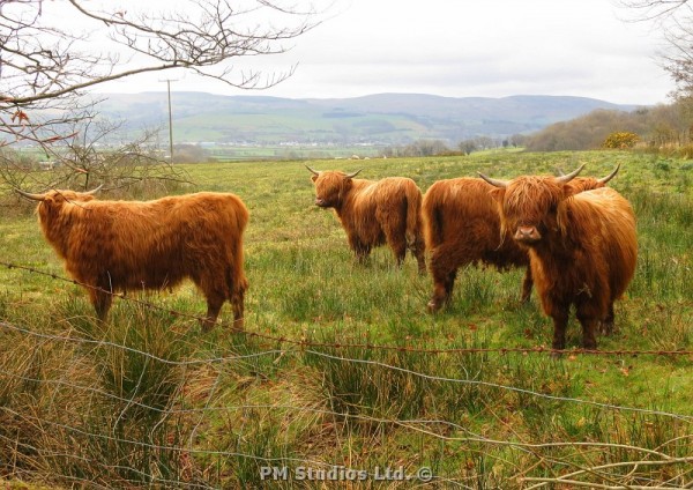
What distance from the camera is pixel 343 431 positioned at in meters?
3.90

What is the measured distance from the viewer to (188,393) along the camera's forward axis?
13.7ft

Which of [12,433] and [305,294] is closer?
[12,433]

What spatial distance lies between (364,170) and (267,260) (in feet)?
72.8

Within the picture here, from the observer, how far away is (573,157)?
92.0 ft

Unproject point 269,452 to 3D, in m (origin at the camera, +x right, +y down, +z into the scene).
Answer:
(-0.38, 1.01, 3.30)

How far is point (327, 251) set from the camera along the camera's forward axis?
10227mm

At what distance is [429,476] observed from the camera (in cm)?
288

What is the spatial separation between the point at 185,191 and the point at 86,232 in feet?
53.7

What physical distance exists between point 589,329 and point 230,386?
2.68 m

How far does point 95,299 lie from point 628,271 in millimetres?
4320

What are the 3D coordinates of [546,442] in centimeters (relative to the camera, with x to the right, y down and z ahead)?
(101, 99, 339)

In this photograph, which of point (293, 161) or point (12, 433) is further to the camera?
point (293, 161)

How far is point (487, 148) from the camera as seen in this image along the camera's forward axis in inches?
3061

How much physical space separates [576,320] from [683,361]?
3.93 ft

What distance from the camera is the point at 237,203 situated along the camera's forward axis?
19.8ft

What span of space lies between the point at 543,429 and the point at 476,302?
290cm

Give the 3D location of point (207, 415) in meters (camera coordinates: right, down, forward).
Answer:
(-0.82, 1.00, 3.96)

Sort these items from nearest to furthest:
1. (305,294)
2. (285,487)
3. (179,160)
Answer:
(285,487), (305,294), (179,160)

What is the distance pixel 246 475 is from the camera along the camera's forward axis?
10.6 ft

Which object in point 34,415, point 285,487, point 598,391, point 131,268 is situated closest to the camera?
point 285,487

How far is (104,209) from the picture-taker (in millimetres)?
5867

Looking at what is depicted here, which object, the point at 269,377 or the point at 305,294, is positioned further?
the point at 305,294
